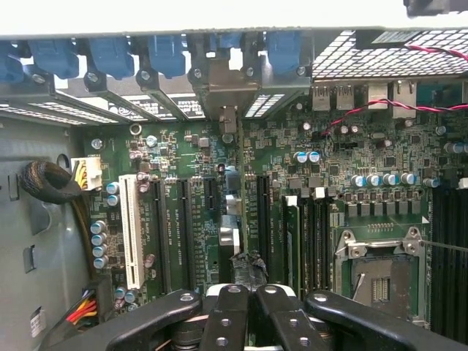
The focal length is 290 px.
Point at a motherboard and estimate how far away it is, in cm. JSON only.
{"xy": [322, 210], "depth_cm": 22.6}
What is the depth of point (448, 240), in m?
0.236
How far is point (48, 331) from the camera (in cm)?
17.7
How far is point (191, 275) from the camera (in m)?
0.229
